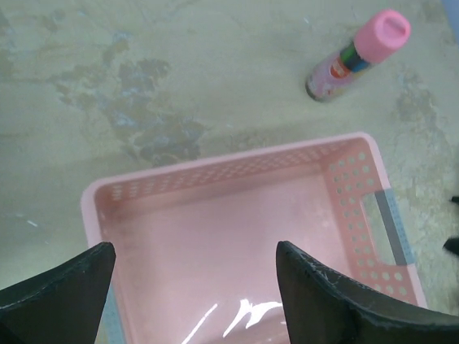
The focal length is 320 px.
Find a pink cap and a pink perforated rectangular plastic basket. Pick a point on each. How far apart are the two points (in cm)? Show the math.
Pink cap: at (385, 33), depth ≈ 30.7 cm
Pink perforated rectangular plastic basket: at (194, 314), depth ≈ 33.1 cm
Difference across the image ≈ 34.0 cm
Depth difference = 33.1 - 30.7 = 2.4 cm
Total distance = √(difference across the image² + depth difference²) = √(34.0² + 2.4²) = 34.1 cm
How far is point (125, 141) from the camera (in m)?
0.341
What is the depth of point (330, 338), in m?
0.083
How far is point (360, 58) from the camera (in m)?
0.336
